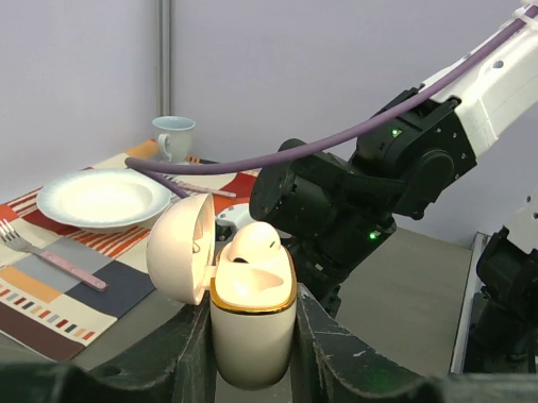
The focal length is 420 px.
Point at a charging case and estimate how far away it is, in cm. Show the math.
Position in the image: (253, 297)
Edges: (174, 205), (288, 360)
Apparent size = √((288 - 174)² + (360 - 205)²) = 192 px
True size ≈ 5.0 cm
Depth = focal length · true size / apparent size = 420 · 5.0 / 192 = 10.9 cm
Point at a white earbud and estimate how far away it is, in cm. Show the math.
Position in the image: (256, 244)
Edges: (232, 242), (280, 242)
Apparent size = 280 - 232 = 48 px
True size ≈ 1.3 cm
Depth = focal length · true size / apparent size = 420 · 1.3 / 48 = 11.4 cm
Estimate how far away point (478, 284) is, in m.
0.634
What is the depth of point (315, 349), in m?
0.089
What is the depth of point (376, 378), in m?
0.070
